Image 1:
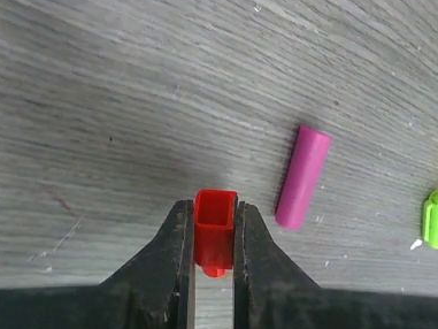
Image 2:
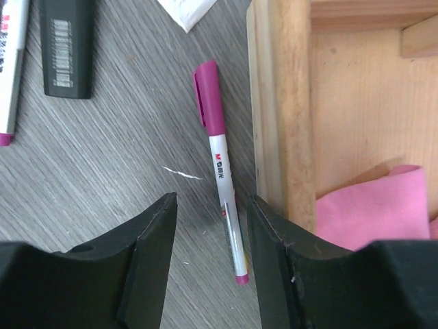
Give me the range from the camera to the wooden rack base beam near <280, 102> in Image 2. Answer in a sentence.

Along the camera's viewing axis, the wooden rack base beam near <280, 102> in Image 2 is 11.8 centimetres out.

